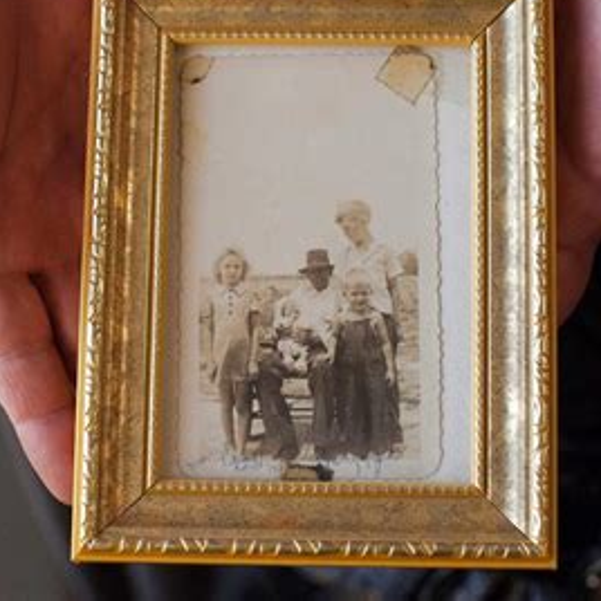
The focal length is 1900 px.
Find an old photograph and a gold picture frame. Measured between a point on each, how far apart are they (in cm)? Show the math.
Old photograph: at (312, 265), depth ≈ 54.8 cm
Gold picture frame: at (149, 238), depth ≈ 54.6 cm
Difference in the image plane ≈ 4.8 cm
Depth difference = 54.8 - 54.6 = 0.2 cm
Straight-line distance = √(difference in the image plane² + depth difference²) = √(4.8² + 0.2²) = 4.8 cm
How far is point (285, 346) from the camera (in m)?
0.545
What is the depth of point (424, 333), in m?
0.546
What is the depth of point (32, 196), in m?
0.584
